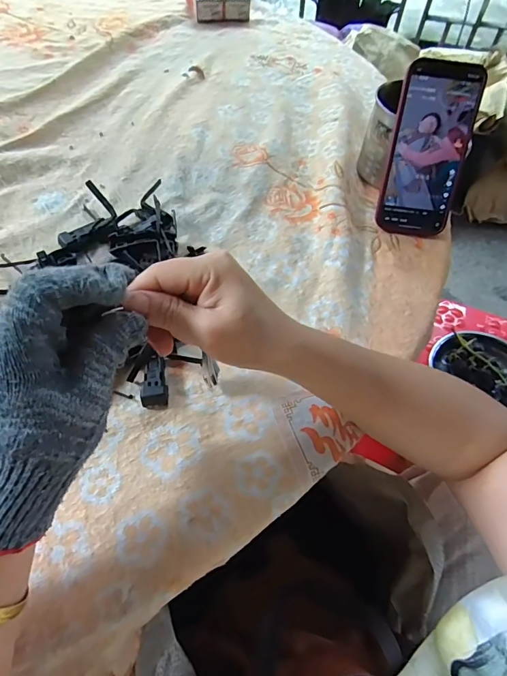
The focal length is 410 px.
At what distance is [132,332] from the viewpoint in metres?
0.228

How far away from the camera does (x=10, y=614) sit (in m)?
0.218

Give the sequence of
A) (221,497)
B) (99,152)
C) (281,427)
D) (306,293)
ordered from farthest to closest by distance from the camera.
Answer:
(99,152) → (306,293) → (281,427) → (221,497)

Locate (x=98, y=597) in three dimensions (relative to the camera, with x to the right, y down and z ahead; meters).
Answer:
(-0.098, 0.164, 0.259)

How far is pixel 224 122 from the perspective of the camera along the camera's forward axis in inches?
22.07

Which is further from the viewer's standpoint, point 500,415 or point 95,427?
point 500,415

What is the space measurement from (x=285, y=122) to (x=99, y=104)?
0.842 feet

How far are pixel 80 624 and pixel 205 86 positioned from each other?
65.7 cm

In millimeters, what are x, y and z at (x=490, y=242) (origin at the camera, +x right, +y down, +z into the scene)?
(974, -390, 1683)

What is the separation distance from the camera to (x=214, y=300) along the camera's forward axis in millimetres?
237

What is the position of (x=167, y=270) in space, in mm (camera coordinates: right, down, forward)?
(-50, -39, 237)

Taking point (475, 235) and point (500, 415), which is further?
point (475, 235)

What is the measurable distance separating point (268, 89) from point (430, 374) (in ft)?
1.729

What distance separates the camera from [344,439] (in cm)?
32.3

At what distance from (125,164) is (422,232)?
1.176 feet

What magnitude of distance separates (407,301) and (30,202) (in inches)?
16.39

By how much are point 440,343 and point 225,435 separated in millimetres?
552

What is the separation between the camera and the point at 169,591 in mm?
264

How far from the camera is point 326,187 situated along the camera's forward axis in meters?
0.476

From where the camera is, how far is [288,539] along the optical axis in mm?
609

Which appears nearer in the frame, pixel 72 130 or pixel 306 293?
pixel 306 293

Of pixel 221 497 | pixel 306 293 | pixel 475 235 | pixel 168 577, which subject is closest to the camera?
pixel 168 577

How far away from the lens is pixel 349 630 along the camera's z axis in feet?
1.497
